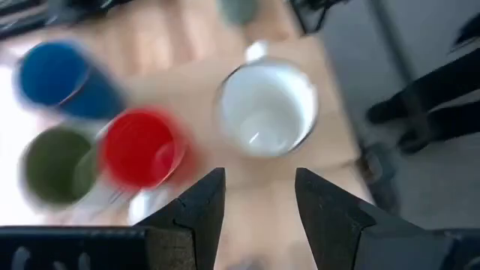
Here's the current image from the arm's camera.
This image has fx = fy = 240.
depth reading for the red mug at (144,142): 0.263 meters.
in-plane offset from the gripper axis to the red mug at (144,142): 0.116 meters left; 0.040 meters down.
